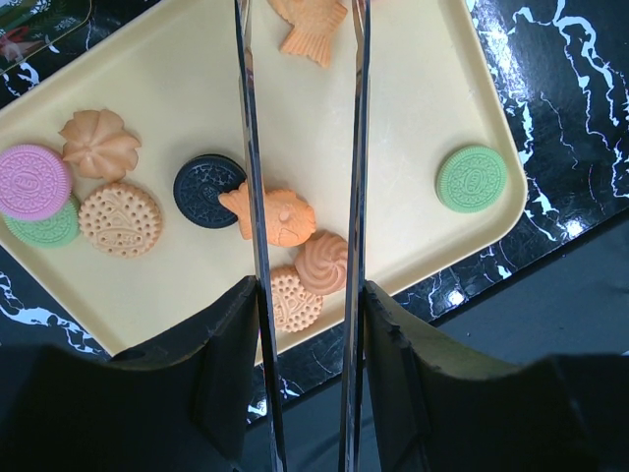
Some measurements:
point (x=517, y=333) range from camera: 31 cm
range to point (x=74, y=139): 22 cm
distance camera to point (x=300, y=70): 22 cm
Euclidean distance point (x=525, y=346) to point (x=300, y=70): 27 cm
